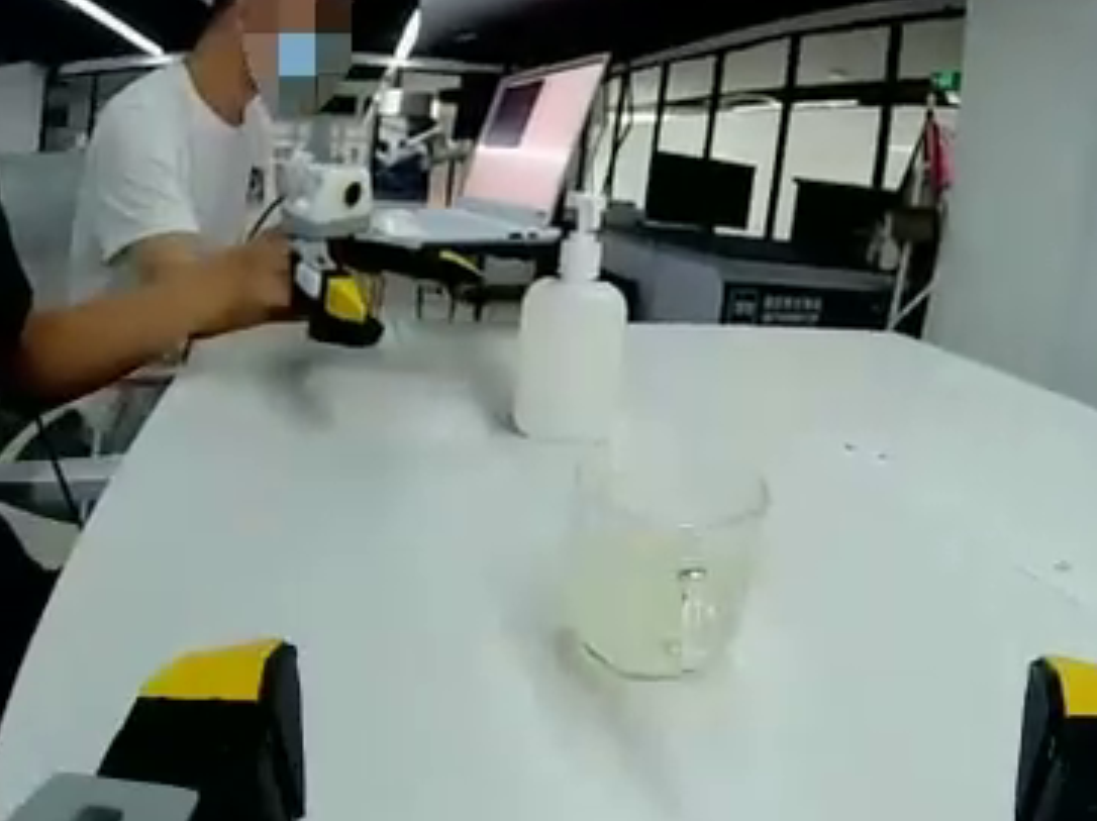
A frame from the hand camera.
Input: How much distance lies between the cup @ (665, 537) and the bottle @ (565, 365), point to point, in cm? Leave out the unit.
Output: 27.6
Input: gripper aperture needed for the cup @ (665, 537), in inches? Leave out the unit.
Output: 2.8
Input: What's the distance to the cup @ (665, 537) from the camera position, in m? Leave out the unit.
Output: 0.220
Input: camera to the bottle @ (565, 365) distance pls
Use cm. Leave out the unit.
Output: 48.2
